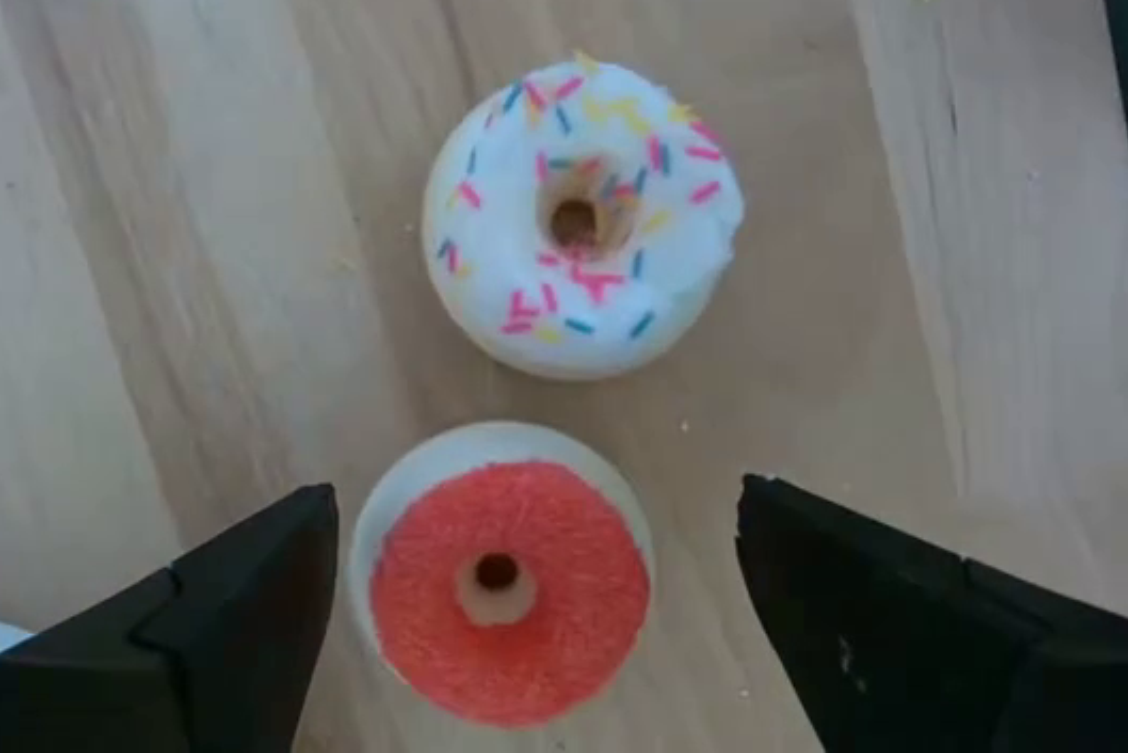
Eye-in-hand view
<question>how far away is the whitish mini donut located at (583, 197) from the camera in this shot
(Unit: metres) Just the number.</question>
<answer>0.115</answer>
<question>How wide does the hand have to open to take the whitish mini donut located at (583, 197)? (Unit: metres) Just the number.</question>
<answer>0.048</answer>
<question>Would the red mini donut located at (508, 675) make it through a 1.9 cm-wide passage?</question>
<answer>No.</answer>
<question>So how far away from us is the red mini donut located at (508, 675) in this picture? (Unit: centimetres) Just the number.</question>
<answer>10.8</answer>
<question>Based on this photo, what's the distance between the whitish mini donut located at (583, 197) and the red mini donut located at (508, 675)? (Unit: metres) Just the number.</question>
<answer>0.078</answer>
